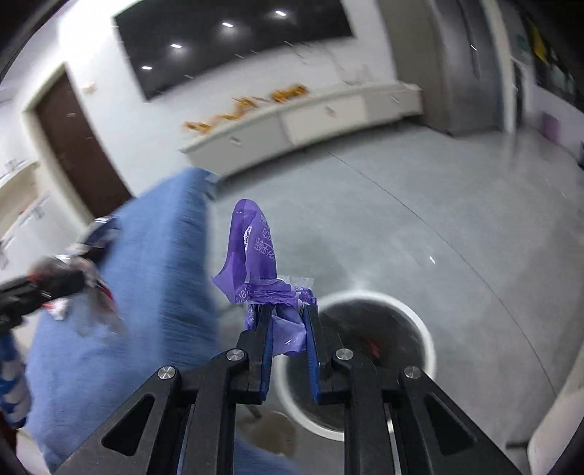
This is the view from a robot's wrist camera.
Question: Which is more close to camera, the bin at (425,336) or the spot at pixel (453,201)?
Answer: bin at (425,336)

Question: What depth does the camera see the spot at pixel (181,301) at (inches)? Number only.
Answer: 8.3

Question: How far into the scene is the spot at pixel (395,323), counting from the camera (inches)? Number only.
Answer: 13.8

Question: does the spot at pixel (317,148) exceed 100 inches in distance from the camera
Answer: no

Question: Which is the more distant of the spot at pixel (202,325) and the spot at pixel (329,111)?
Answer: spot at pixel (329,111)

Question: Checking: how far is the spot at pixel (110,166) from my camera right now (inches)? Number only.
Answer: 64.1

